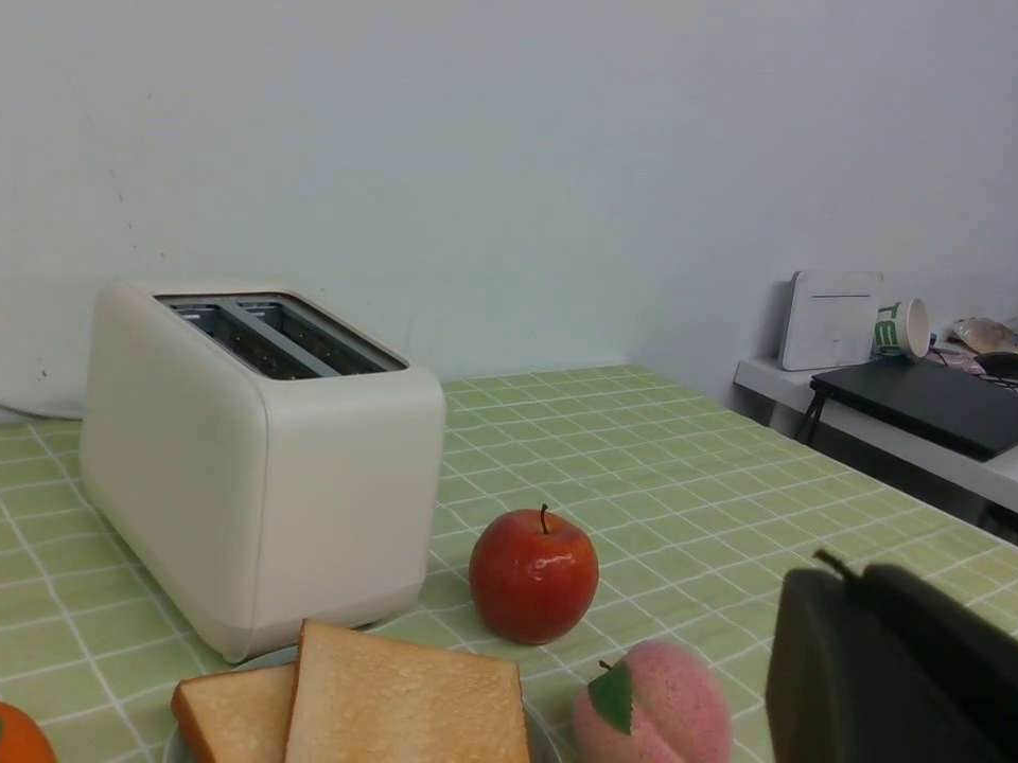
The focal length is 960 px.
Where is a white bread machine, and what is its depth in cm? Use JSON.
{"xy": [263, 425], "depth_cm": 45.9}
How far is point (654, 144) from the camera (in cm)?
106.7
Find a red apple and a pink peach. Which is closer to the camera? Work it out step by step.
Red apple: at (532, 560), depth ≈ 56.7 cm
Pink peach: at (650, 711), depth ≈ 45.9 cm
Compare the depths: 45.9 < 56.7
Answer: pink peach
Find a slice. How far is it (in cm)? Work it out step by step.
Location: (400, 703)
Opposite edges: (294, 691), (520, 691)
Span in pixels = 520 − 294 = 226 px
Real span ≈ 11.4 cm
Distance = focal length × real span / span in pixels = 960 × 11.4 / 226 = 48.4 cm
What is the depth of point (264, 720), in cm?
41.6
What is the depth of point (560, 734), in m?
0.50
